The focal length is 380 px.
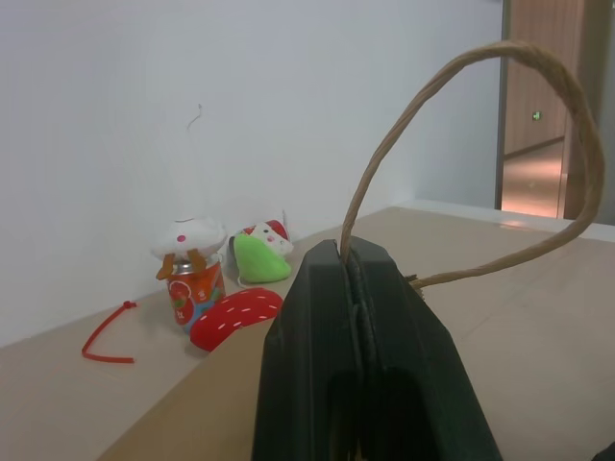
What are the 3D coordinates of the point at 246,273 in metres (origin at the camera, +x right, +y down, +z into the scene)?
(-0.083, 0.055, 0.519)

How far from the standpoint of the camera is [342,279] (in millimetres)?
74

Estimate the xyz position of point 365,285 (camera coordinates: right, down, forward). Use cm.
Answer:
(1.1, 1.0, 7.0)

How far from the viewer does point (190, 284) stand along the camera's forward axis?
408 millimetres

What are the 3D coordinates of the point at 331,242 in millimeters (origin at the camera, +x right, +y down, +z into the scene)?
(6, 2, 93)

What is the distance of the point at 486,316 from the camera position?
0.40 metres

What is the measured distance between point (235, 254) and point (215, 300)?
12.7cm

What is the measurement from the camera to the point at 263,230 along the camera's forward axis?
547 millimetres

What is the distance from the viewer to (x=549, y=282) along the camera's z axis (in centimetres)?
44.8

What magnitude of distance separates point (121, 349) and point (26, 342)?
0.14 metres

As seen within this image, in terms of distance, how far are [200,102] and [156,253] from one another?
9.83 inches

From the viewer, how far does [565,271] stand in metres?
0.47

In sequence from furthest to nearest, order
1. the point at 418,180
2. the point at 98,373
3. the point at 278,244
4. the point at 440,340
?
1. the point at 418,180
2. the point at 278,244
3. the point at 98,373
4. the point at 440,340

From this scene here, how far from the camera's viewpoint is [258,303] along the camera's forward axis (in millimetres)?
384

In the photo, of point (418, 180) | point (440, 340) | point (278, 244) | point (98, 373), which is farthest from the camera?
point (418, 180)

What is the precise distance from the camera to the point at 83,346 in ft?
1.41

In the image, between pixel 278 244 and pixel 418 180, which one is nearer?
pixel 278 244

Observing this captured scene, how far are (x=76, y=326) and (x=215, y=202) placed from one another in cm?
24.8

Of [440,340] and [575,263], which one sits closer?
[440,340]

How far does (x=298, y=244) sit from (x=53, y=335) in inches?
14.95

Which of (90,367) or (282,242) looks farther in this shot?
(282,242)

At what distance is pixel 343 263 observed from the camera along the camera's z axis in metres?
0.08

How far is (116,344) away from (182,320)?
8.3 centimetres
